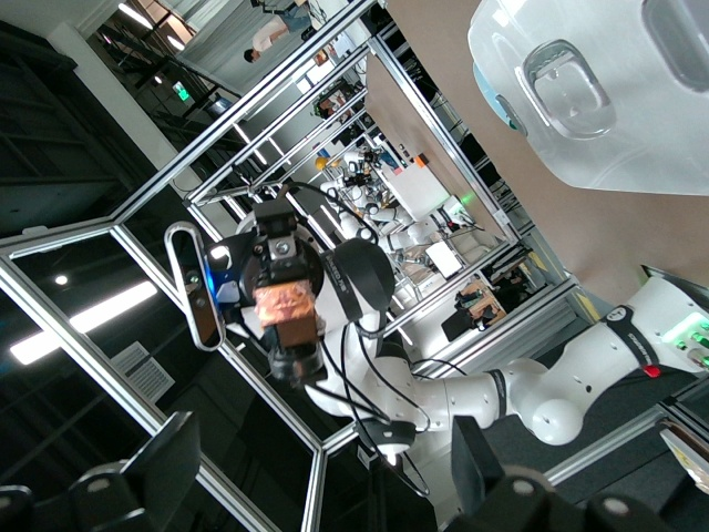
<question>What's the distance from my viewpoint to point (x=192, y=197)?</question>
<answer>215 cm</answer>
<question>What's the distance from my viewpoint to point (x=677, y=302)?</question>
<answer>79 cm</answer>
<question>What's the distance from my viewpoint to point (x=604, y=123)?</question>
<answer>37 cm</answer>
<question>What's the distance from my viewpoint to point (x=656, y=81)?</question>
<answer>28 cm</answer>
